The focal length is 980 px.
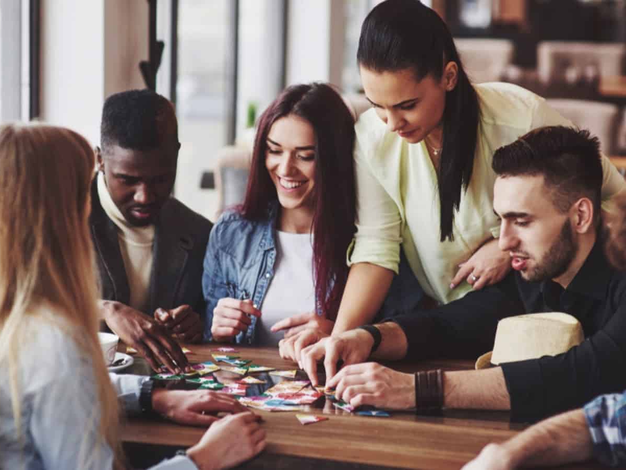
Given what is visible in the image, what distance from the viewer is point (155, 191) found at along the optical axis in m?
2.74

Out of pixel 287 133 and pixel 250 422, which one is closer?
pixel 250 422

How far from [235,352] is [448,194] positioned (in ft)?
2.29

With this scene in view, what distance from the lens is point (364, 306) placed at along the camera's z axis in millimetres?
2643

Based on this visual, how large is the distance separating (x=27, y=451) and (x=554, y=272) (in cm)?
124

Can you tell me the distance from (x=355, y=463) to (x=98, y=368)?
0.46 m

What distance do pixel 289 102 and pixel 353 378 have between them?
1.03 m

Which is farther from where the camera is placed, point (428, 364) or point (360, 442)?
point (428, 364)

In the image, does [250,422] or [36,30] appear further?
[36,30]

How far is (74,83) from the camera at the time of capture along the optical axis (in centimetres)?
356

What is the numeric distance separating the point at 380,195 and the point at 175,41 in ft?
6.97

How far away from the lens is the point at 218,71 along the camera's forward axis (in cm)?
609

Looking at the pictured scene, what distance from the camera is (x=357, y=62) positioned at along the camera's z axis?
252 centimetres

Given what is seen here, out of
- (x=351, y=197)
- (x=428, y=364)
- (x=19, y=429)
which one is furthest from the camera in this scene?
(x=351, y=197)

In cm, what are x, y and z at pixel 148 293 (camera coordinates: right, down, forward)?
(-48, 17, 287)

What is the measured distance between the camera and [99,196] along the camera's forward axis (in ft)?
9.36

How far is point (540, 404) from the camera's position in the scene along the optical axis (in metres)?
2.00

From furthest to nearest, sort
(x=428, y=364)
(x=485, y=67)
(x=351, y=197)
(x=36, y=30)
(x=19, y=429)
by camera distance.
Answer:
(x=485, y=67) > (x=36, y=30) > (x=351, y=197) > (x=428, y=364) > (x=19, y=429)

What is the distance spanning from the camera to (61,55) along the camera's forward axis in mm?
3550

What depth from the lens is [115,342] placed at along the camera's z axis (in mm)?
2225

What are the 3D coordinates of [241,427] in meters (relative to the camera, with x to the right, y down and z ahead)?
(-0.13, 0.35, 1.77)

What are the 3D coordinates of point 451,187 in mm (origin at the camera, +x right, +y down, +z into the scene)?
(365, -124, 2596)

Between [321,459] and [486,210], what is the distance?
1.16m
